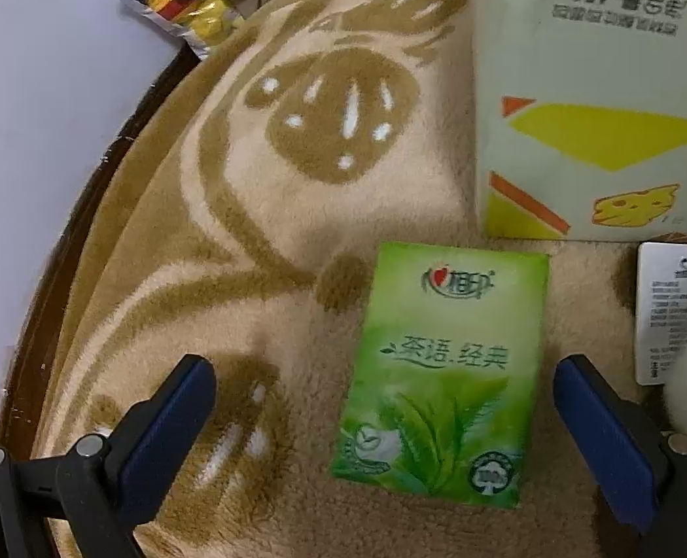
Relative to the camera, the surface at column 254, row 528 sits at a depth of 5.1 inches.
Ranking the surface at column 395, row 291 and the surface at column 260, row 322 by depth, the farther comes out as the surface at column 260, row 322.
From the camera's viewpoint, the farther of the surface at column 266, row 218 and the surface at column 318, row 447 is the surface at column 266, row 218.
From the viewpoint of this photo, the surface at column 424, row 516 is 4.6 inches away.
The Euclidean distance from the surface at column 318, row 447 to the surface at column 260, row 322 measures 2.3 inches.
